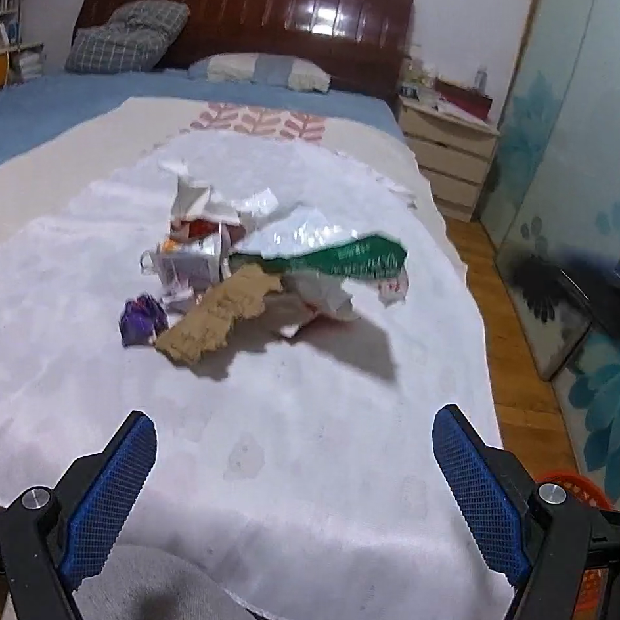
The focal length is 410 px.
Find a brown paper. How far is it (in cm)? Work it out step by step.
Location: (221, 322)
Edges: (171, 360), (266, 272)
Apparent size = sqrt((266 - 171)^2 + (360 - 272)^2) = 129 px
True size: about 9.9 cm
Depth = focal length * true size / apparent size = 410 * 9.9 / 129 = 31.5 cm
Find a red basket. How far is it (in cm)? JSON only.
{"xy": [582, 486], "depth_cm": 56.6}
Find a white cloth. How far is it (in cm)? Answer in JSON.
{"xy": [326, 483], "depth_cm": 23.1}
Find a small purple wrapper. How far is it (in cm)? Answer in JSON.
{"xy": [143, 318], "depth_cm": 30.7}
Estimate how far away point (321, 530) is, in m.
0.207
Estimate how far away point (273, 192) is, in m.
0.633
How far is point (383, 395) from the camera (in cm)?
31.2
